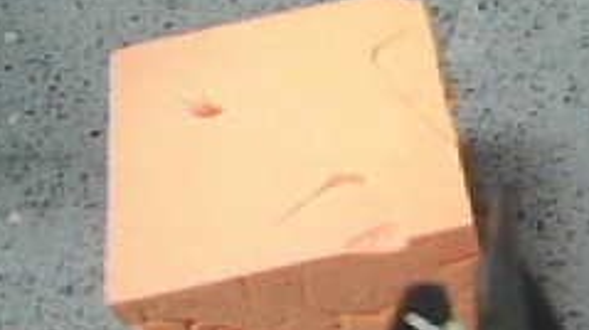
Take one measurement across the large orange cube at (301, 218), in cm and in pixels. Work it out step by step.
Real size ≈ 6.3 cm
Endpoints: (107, 262), (465, 182)
Apparent size = √((465 − 107)² + (262 − 182)²) = 367 px
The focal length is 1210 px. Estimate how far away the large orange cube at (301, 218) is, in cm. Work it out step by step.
Depth = focal length × real size / apparent size = 1210 × 6.3 / 367 = 20.8 cm
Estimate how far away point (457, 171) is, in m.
0.21
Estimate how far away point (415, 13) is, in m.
0.24
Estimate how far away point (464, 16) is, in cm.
31.8
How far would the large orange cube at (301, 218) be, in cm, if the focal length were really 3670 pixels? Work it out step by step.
Depth = focal length × real size / apparent size = 3670 × 6.3 / 367 = 63.0 cm
